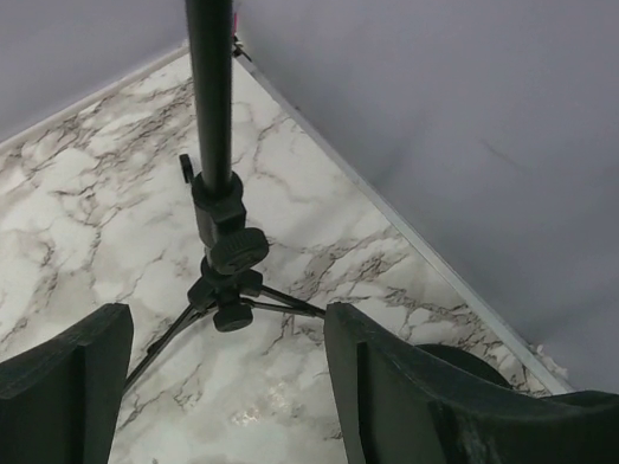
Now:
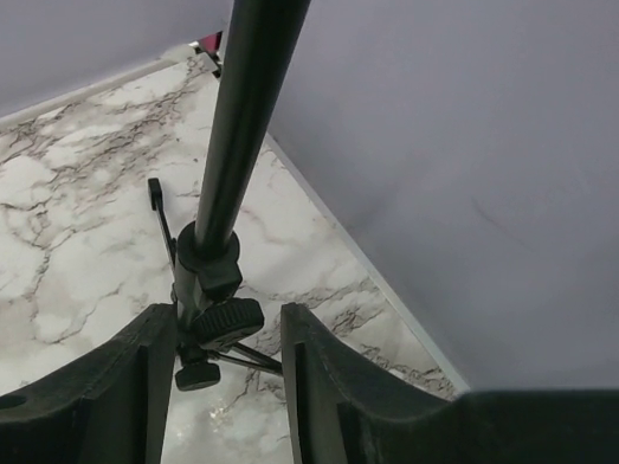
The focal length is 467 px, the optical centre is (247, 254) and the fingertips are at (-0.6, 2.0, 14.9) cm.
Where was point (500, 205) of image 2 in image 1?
[504, 138]
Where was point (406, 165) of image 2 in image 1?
[414, 113]
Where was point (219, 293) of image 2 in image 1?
[230, 226]
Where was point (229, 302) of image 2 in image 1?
[237, 232]
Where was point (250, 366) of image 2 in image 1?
[284, 311]
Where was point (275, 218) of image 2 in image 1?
[298, 179]
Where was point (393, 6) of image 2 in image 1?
out of view
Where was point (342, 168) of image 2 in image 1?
[358, 126]
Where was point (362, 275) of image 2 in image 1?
[385, 223]
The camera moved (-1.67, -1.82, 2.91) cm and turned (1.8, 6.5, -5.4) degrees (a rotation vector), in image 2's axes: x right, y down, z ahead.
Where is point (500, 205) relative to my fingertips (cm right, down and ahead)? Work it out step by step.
In image 1: (504, 138)
Lens distortion: small
Corrected for the turn = (504, 138) rotated by (-1.8, -6.5, 5.4) degrees = (446, 180)
Shift in x = 446 - 500 = -54 px
Pixels from centre = 446 - 247 = 199 px
Depth = (focal length * move right - pixels from centre * move ahead) / shift = (467 * (-1.67) - 199 * 2.91) / (-54) = (-779.89 - 579.09) / (-54) = -1358.98 / (-54) = 25.2 cm
Right of the camera: about 13.8 cm
Down from the camera: about -2.7 cm
From the fingertips = (right, down, depth) - fingertips = (13.8, -2.7, 25.2) - (-0.6, 2.0, 14.9) = (14.4, -4.7, 10.3) cm
Would the fingertips close on that exact spot? no
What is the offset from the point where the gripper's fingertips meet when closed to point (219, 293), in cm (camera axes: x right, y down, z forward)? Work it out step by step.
In image 1: (230, 226)
Lens distortion: small
Corrected for the turn = (230, 226) rotated by (-1.8, -6.5, 5.4) degrees = (179, 236)
Shift in y = 236 - 293 = -57 px
Pixels from centre = 236 - 254 = -18 px
Depth = (focal length * move down - pixels from centre * move ahead) / shift = (467 * (-1.82) - (-18) * 2.91) / (-57) = (-849.94 - (-52.38)) / (-57) = -797.56 / (-57) = 14.0 cm
Right of the camera = (x - centre x) * depth / focal length = (219 - 247) * 14.0 / 467 = -0.8 cm
Down from the camera = (y - centre y) * depth / focal length = (293 - 254) * 14.0 / 467 = 1.2 cm
From the fingertips = (right, down, depth) - fingertips = (-0.8, 1.2, 14.0) - (-0.6, 2.0, 14.9) = (-0.2, -0.8, -0.9) cm
Would the fingertips close on that exact spot? maybe
